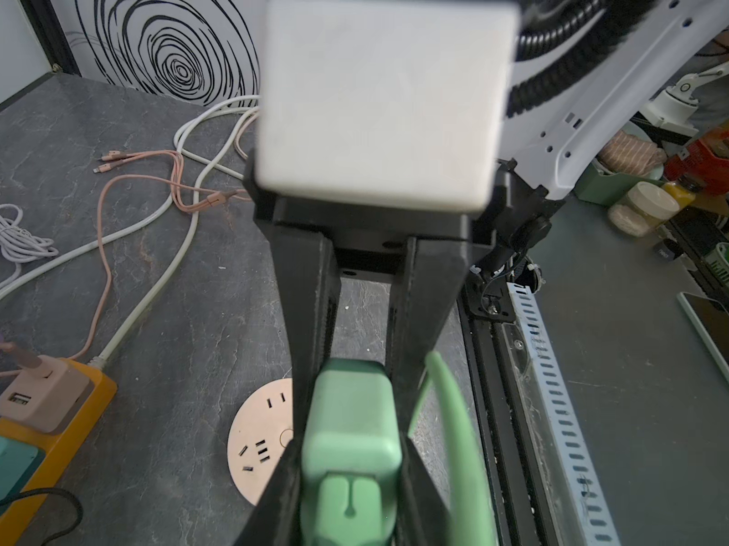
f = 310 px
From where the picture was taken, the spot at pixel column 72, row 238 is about 349 millimetres away.
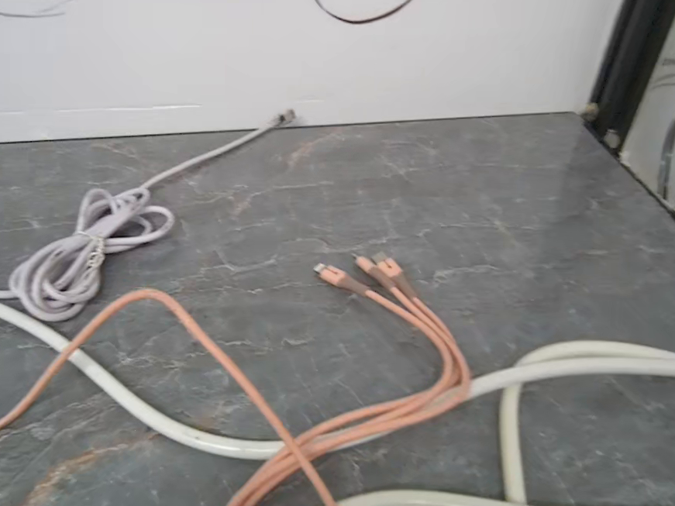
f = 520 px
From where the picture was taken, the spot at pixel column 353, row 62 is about 455 millimetres away.
